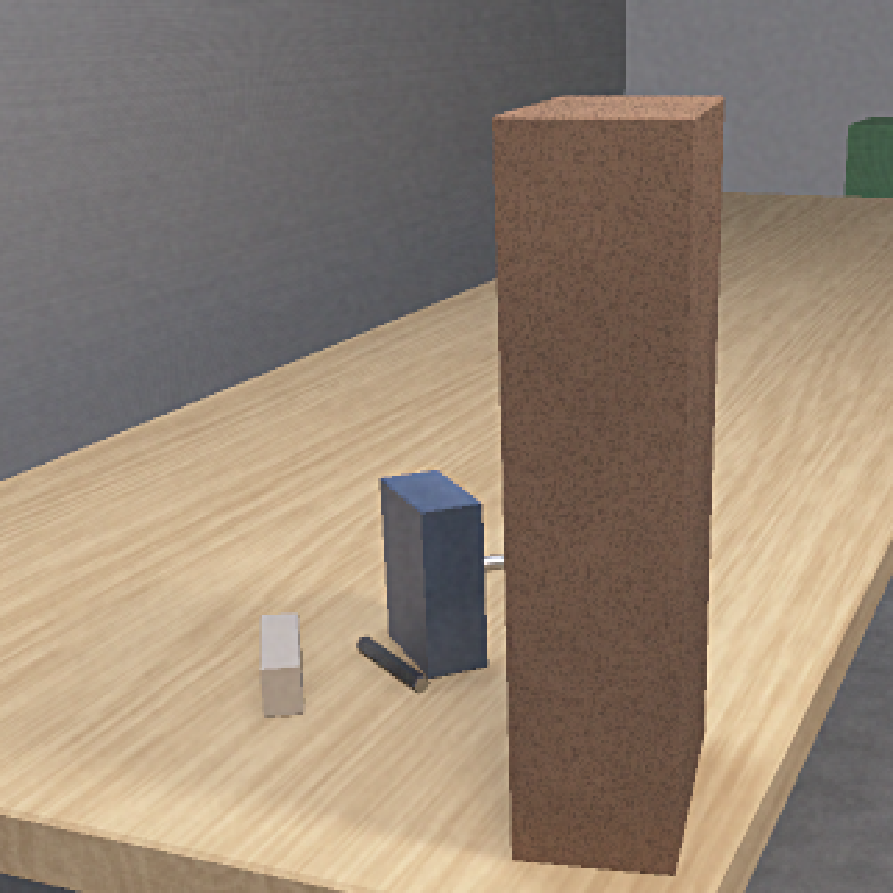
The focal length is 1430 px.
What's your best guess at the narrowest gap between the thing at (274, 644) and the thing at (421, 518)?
0.044 metres.
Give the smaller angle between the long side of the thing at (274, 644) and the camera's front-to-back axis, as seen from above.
6°.
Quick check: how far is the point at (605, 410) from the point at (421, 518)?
0.188 metres.
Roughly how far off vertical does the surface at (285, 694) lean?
0°.
